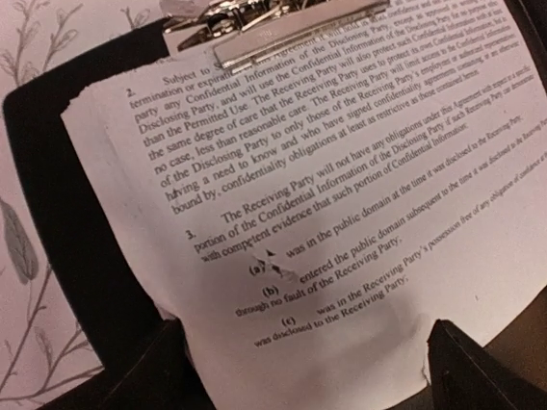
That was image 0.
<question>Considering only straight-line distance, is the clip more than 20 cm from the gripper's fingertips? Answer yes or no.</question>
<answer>No</answer>
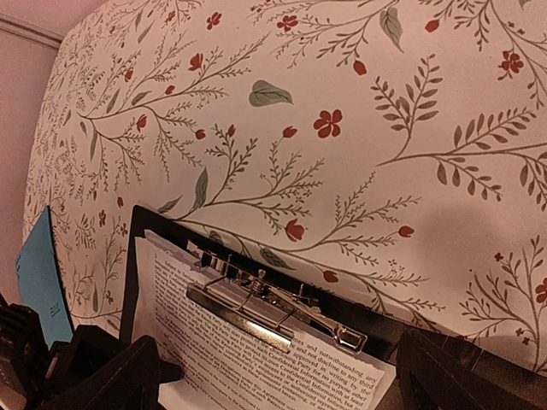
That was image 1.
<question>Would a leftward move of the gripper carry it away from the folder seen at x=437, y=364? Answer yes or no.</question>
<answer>Yes</answer>
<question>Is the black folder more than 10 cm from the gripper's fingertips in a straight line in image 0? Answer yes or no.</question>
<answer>No</answer>
